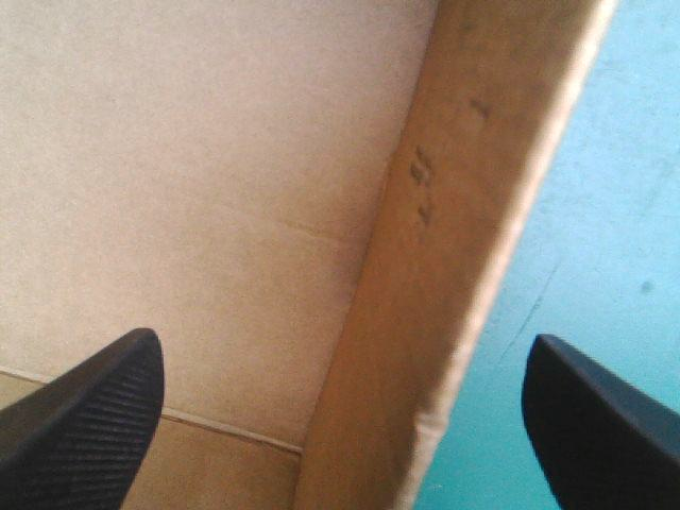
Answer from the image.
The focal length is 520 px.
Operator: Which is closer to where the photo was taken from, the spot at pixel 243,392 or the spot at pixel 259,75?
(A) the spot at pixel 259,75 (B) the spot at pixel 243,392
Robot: (A) the spot at pixel 259,75
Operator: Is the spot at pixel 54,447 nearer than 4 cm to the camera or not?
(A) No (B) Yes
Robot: (A) No
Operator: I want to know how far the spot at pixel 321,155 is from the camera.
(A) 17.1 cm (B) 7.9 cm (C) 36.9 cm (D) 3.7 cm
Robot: (A) 17.1 cm
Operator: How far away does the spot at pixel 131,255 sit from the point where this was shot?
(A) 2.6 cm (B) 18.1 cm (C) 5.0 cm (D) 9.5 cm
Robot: (B) 18.1 cm
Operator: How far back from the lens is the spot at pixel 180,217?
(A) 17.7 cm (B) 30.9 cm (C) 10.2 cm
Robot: (A) 17.7 cm
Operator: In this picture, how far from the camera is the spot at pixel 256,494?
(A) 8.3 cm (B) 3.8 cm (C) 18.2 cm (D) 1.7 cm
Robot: (C) 18.2 cm
